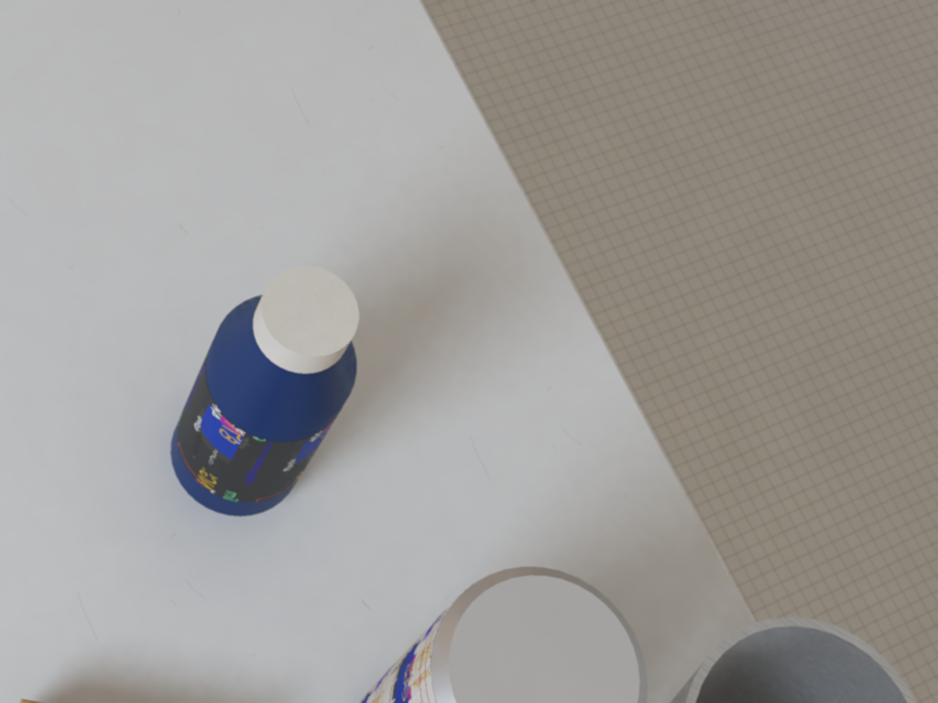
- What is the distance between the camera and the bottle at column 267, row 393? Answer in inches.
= 24.9
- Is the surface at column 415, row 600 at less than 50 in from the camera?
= yes
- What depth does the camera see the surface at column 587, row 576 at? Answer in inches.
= 29.3
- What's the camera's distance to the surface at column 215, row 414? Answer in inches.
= 25.8
